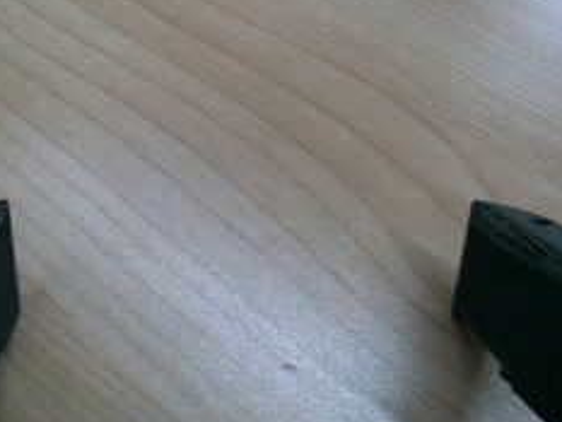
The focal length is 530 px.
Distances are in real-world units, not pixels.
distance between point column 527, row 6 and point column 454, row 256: 8.0 cm.
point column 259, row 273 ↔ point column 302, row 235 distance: 1.3 cm.
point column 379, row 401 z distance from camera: 9.9 cm.
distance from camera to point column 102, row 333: 9.6 cm.
